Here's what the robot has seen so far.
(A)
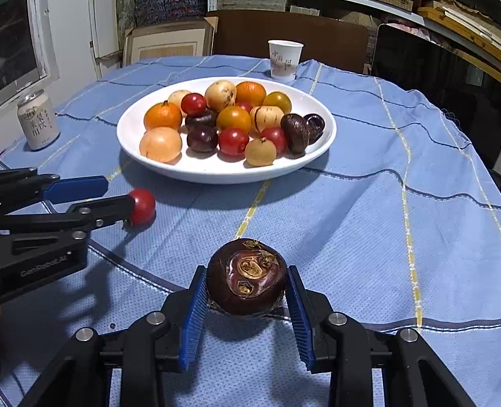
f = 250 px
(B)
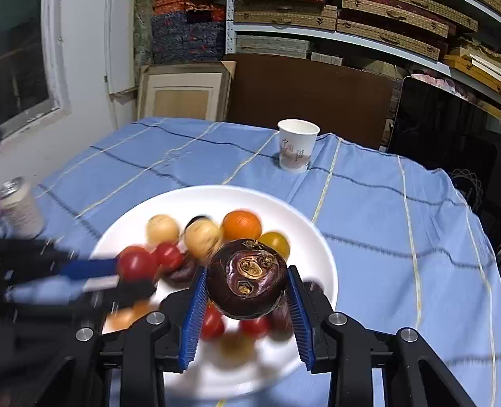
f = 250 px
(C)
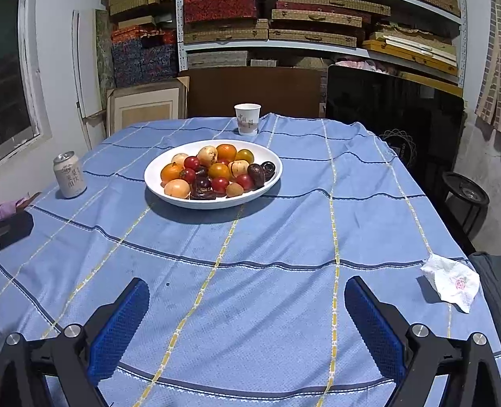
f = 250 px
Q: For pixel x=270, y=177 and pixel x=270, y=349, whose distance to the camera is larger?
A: pixel x=270, y=177
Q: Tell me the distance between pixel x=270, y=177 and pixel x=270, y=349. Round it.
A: 31 centimetres
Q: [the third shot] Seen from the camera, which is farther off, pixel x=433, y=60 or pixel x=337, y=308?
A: pixel x=433, y=60
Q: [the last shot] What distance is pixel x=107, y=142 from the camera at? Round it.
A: 67 centimetres
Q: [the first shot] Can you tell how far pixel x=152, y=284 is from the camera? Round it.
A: 16 centimetres
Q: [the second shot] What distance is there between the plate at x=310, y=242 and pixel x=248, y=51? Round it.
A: 125 centimetres
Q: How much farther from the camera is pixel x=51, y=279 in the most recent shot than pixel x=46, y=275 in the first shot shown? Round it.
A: 17 centimetres
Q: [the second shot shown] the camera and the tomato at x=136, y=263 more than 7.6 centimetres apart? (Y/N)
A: Y
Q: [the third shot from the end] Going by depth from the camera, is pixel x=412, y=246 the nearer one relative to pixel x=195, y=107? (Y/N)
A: Y
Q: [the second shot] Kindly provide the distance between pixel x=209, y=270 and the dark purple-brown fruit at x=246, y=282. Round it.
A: 2 centimetres
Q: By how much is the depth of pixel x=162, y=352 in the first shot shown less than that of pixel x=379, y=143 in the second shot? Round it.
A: 103 centimetres
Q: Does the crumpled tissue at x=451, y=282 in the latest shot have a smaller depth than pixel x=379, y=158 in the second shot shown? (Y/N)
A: Y
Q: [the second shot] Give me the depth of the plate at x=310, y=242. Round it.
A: 27 centimetres
